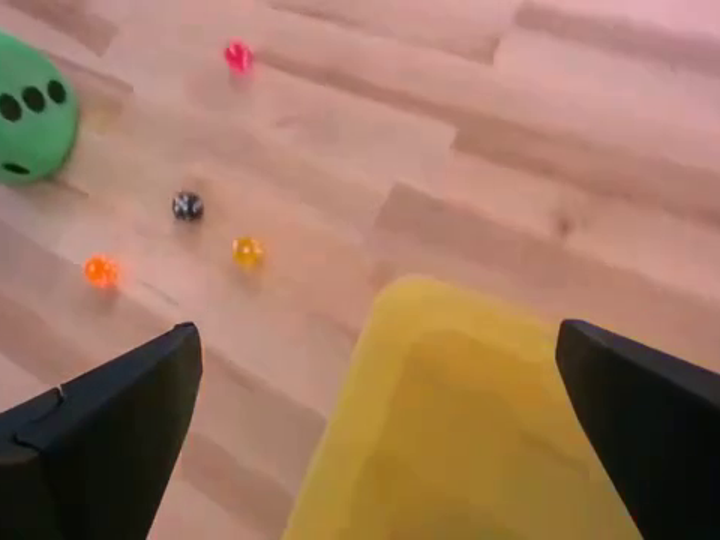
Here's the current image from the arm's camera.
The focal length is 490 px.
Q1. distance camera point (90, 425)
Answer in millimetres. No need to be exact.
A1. About 66 mm

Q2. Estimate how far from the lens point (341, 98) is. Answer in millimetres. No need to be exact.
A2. About 306 mm

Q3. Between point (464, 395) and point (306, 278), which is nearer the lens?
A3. Point (464, 395)

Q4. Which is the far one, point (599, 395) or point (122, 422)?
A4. Point (599, 395)

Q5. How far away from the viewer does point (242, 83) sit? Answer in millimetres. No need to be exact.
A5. About 329 mm

